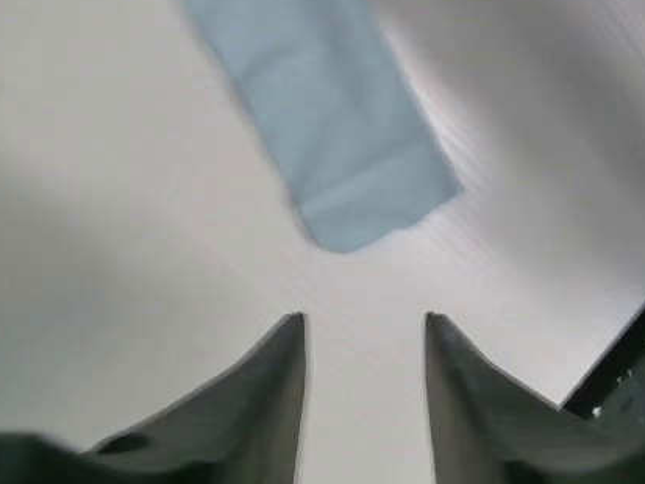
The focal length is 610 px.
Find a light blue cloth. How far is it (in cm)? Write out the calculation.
Location: (275, 2)
Endpoints: (251, 114), (385, 43)
Size in the image = √((385 − 251)² + (114 − 43)²) = 152 px
Physical size ≈ 6.5 cm
Distance = focal length × physical size ÷ size in the image = 610 × 6.5 ÷ 152 = 26.1 cm
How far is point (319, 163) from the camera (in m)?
0.26
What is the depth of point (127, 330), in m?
0.25
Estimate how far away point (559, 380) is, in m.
0.32
